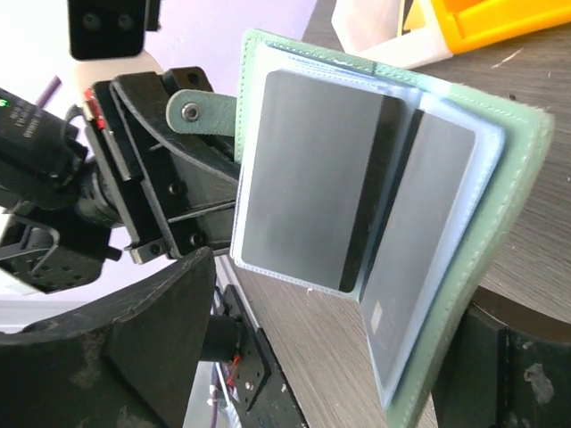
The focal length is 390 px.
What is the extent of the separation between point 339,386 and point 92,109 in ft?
0.987

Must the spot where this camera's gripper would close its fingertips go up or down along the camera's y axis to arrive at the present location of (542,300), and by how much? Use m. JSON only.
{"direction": "down", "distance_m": 0.035}

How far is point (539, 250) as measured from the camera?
225 mm

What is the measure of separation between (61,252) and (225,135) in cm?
17.1

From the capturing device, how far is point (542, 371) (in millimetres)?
57

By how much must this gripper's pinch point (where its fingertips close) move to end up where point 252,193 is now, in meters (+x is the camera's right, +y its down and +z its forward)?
(-0.024, -0.026, 0.019)

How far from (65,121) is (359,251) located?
0.217 m

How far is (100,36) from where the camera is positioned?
209mm

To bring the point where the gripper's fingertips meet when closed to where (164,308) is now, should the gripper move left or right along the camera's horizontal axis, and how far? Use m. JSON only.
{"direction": "left", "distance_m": 0.041}

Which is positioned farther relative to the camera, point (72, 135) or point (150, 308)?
point (72, 135)

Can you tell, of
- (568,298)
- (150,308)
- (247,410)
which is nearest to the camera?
(150,308)

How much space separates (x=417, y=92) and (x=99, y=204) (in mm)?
214

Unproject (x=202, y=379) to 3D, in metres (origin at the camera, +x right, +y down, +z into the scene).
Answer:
(-0.132, 0.265, 0.627)

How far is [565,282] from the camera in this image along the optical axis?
20.8cm

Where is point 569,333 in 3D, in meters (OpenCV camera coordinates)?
(0.052, 0.022, 0.066)

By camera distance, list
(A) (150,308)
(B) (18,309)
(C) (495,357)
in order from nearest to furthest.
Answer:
(C) (495,357) → (A) (150,308) → (B) (18,309)

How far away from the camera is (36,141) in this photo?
9.74 inches

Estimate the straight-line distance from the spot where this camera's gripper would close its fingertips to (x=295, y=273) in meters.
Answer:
0.020

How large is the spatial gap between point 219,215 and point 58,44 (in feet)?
0.392

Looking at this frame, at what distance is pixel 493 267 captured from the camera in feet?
0.816

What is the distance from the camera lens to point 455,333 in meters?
0.093

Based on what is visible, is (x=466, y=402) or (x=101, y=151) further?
(x=101, y=151)

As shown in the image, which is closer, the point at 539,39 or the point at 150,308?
the point at 150,308

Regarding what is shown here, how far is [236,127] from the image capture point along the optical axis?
0.597 feet

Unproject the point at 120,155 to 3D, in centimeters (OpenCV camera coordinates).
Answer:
(-8.3, -3.0, 20.3)

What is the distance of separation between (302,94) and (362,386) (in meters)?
0.273

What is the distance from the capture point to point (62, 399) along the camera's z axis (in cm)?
6.4
